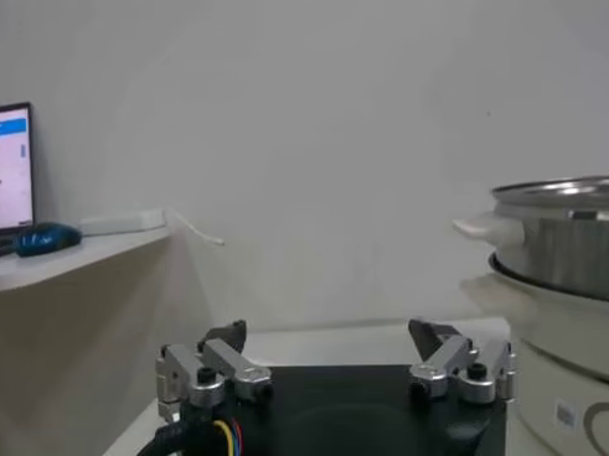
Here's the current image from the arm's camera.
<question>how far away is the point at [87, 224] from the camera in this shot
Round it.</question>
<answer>about 0.66 m</answer>
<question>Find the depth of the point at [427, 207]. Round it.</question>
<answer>about 0.65 m</answer>
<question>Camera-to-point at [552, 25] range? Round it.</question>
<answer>about 0.58 m</answer>
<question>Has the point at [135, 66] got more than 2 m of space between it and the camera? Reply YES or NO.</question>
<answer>NO</answer>
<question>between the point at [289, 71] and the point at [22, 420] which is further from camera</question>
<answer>the point at [22, 420]</answer>
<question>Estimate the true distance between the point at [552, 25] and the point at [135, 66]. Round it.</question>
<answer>about 0.65 m</answer>
